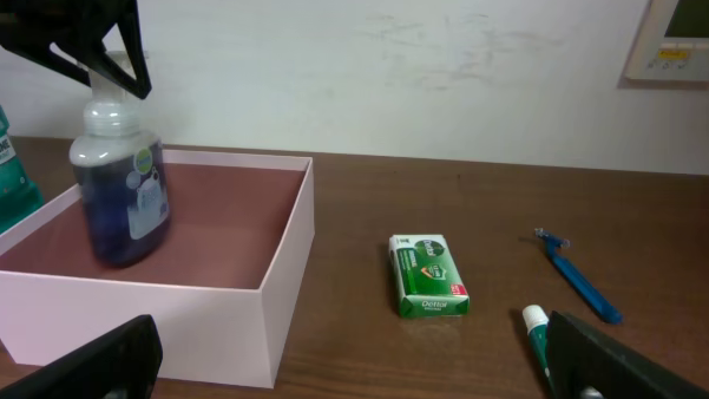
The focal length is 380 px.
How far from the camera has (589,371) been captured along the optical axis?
72 millimetres

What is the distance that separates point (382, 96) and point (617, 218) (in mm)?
352

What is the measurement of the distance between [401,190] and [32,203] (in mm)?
453

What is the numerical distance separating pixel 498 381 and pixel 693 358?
0.16 m

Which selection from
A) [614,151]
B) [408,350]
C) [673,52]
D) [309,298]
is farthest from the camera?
[614,151]

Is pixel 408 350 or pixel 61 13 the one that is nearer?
pixel 61 13

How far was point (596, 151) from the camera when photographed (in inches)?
23.70

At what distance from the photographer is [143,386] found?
0.289ft

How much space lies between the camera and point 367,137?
2.026 ft

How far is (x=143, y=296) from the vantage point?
0.22 meters

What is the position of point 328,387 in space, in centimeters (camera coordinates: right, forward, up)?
(-1.8, 26.7, -13.1)

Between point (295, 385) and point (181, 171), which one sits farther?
point (181, 171)

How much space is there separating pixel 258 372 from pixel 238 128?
45.8 centimetres

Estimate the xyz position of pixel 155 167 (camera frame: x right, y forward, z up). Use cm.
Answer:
(-17.3, 32.6, 2.8)

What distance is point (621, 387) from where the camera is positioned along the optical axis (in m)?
0.07

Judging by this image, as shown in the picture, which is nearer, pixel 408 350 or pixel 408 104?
pixel 408 350

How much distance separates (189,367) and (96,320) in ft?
0.22

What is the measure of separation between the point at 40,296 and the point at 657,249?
0.56 m

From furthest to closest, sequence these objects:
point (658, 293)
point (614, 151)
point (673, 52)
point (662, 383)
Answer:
point (614, 151)
point (673, 52)
point (658, 293)
point (662, 383)

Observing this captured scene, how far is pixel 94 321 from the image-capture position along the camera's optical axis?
23.5cm

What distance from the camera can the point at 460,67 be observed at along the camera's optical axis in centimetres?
55.4

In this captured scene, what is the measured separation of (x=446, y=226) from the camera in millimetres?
452

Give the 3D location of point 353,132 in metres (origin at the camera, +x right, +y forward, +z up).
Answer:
(-0.002, 0.616, 0.107)
